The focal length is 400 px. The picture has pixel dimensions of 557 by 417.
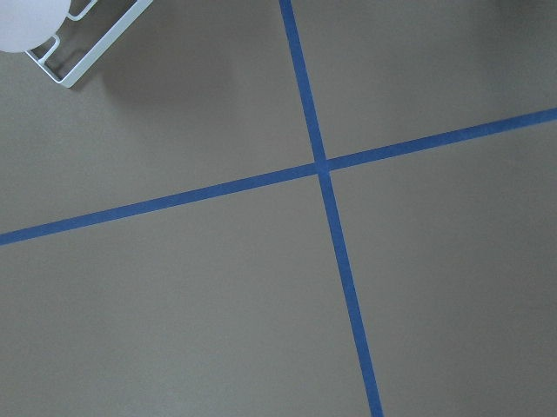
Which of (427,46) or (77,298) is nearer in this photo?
(427,46)

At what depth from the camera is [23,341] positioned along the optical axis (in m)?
0.364

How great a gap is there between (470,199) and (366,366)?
16.4 centimetres

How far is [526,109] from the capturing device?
1.083 ft

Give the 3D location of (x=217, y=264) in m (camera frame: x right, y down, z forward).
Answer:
(-0.053, 0.047, 0.350)

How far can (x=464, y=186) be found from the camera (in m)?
0.334

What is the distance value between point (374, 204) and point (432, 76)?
0.380 ft

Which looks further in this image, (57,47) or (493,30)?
(57,47)

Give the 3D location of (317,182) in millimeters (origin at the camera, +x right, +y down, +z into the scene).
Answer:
(32, -24, 343)

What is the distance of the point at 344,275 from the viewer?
0.342m

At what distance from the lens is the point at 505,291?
0.332 m

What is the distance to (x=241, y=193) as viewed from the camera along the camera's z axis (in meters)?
0.348

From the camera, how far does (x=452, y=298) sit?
335 mm

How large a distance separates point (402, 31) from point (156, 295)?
308mm

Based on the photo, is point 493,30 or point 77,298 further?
point 77,298

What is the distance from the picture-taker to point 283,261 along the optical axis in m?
0.346

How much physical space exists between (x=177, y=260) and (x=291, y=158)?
0.133m
